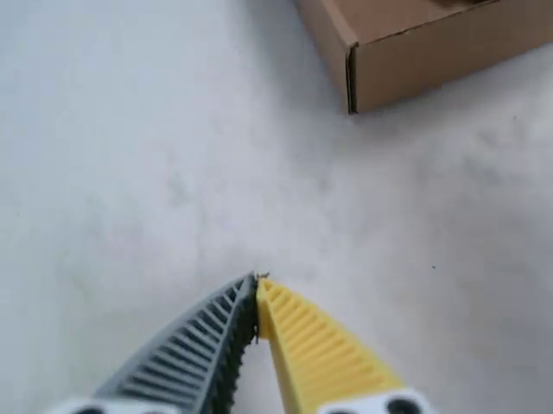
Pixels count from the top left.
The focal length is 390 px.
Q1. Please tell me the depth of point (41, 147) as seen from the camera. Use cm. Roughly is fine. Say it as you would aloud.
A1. Twenty-three centimetres

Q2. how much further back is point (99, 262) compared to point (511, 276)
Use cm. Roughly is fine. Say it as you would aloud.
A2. Four centimetres

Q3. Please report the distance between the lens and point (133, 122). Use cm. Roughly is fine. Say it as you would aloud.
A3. Twenty-two centimetres

